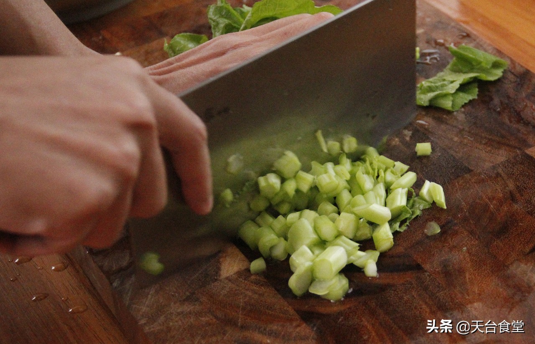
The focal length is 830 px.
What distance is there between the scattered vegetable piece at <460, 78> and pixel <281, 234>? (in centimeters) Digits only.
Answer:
19.7
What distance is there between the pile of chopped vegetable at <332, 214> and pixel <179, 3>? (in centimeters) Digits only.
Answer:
30.9
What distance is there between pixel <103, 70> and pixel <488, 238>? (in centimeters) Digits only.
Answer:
26.7
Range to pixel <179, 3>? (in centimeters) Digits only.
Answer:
75.8
